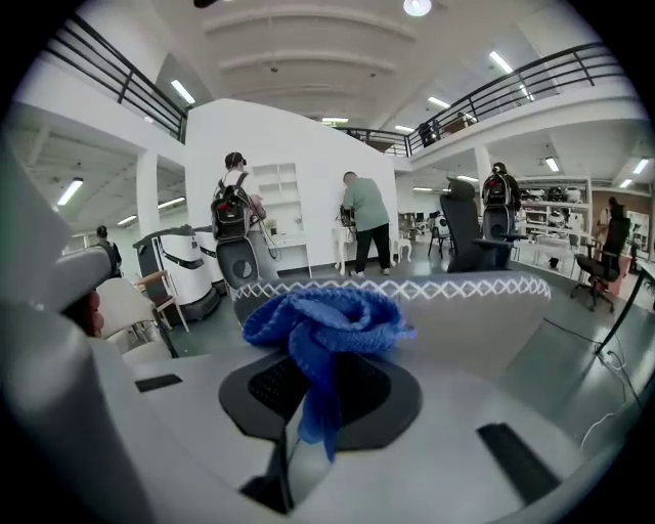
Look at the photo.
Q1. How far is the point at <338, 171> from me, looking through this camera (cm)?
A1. 237.7 centimeters

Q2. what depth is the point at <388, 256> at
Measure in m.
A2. 2.082 meters

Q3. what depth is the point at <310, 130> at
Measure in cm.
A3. 213.1 centimeters

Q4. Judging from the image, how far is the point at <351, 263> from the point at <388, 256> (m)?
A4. 0.726 meters

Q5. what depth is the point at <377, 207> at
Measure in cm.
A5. 189.4 centimeters

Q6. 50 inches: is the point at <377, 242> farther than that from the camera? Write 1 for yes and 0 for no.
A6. 1

